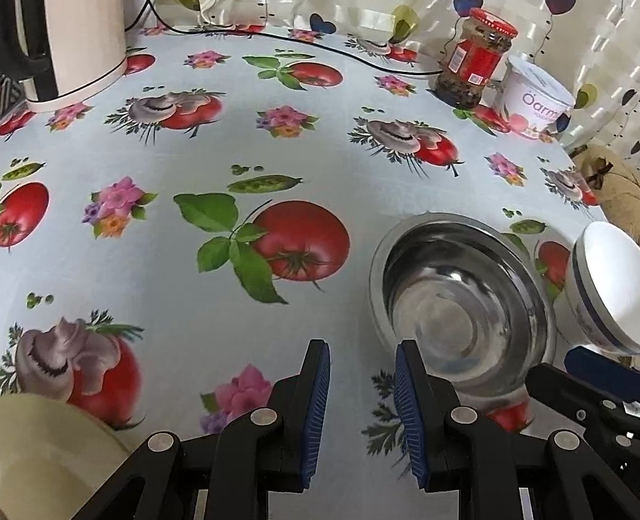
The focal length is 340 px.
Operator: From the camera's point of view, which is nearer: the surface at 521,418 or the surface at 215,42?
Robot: The surface at 521,418.
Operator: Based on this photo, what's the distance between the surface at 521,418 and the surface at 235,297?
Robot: 0.203 metres.
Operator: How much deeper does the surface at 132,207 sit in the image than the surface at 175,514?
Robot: 0.170 metres.
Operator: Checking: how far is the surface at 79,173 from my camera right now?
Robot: 0.232 metres.
